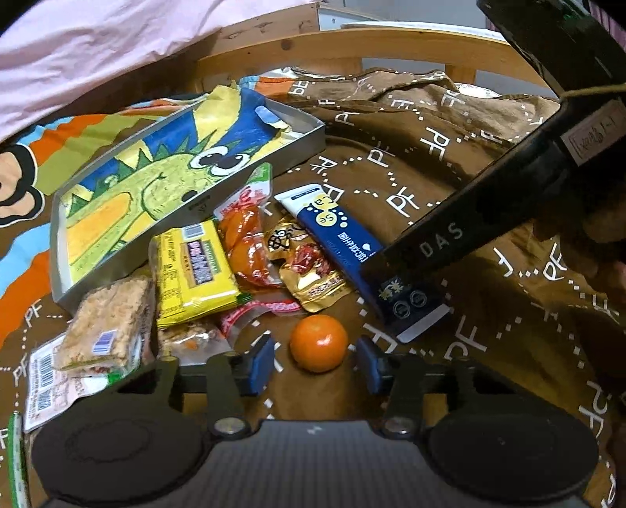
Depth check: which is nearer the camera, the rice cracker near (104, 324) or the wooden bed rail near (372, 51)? rice cracker
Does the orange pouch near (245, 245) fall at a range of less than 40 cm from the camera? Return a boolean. true
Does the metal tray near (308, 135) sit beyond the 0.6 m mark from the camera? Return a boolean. false
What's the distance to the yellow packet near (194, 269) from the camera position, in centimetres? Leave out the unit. 18.4
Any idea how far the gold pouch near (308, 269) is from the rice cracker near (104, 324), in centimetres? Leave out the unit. 16.6
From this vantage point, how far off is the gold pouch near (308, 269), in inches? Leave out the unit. 8.6
